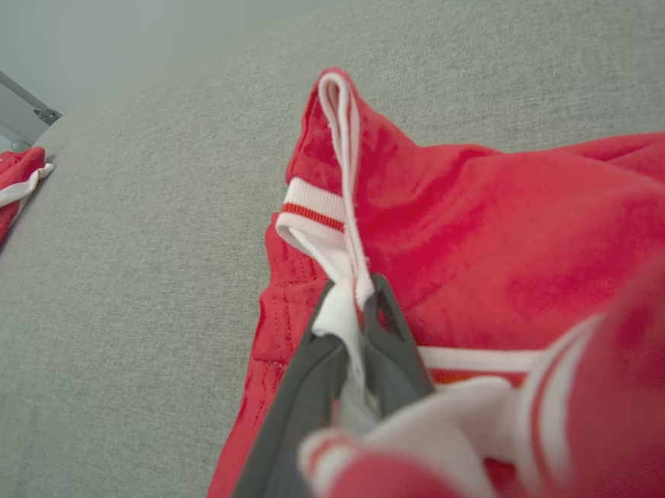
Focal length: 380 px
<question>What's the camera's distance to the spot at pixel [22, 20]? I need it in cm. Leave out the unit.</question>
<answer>76.2</answer>
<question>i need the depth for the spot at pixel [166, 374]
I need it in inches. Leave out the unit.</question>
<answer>8.0</answer>
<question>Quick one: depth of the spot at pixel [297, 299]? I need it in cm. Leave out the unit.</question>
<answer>15.2</answer>
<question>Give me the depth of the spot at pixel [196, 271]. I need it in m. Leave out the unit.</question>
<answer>0.224</answer>
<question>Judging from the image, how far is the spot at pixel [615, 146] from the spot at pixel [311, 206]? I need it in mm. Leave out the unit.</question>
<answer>114</answer>
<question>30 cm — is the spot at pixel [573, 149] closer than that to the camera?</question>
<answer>Yes</answer>
